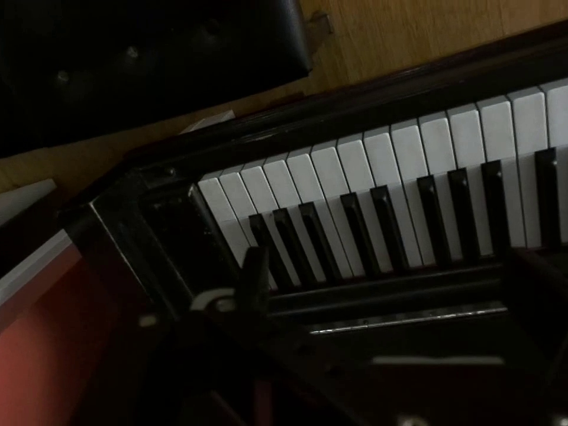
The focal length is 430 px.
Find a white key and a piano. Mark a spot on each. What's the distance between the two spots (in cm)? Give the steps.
White key: pixel (351, 151), depth ≈ 37.4 cm
Piano: pixel (493, 151), depth ≈ 35.4 cm
Difference in the image plane ≈ 11.3 cm
Depth difference = 37.4 - 35.4 = 2.0 cm
Distance = sqrt(difference in the image plane^2 + depth difference^2) = sqrt(11.3^2 + 2.0^2) = 11.5 cm
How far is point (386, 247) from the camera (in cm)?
41.9
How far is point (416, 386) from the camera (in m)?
0.09
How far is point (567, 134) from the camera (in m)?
0.34
